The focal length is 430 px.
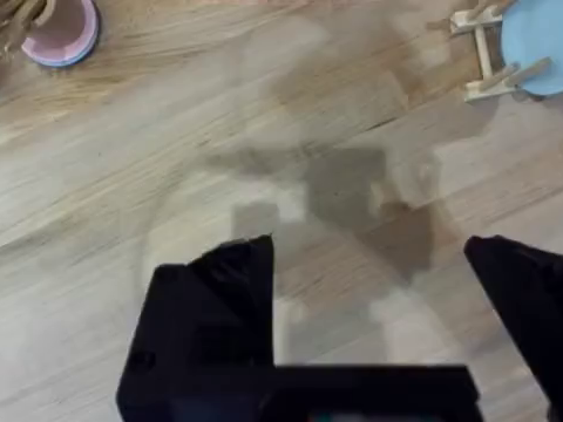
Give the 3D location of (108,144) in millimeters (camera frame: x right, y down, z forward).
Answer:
(-171, -65, 420)

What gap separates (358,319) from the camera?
422 millimetres

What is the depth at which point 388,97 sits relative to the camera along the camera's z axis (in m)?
0.426

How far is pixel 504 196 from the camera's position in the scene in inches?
16.81

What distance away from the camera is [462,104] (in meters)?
0.427

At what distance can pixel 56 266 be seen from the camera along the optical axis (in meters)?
0.417

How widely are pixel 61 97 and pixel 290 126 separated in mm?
228

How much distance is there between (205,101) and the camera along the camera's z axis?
423 millimetres

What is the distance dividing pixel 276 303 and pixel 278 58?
24.2 centimetres

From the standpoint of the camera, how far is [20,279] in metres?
0.416

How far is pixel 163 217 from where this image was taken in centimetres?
42.0

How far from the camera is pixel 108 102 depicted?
42.1 cm

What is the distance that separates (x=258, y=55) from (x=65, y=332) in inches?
13.15

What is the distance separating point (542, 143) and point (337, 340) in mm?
282

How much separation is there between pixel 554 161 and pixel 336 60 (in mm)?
238

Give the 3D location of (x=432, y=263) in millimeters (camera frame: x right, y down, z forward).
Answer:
(149, 52, 425)

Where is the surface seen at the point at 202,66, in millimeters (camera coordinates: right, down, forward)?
(-79, -143, 423)

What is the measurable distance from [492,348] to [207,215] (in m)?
0.311
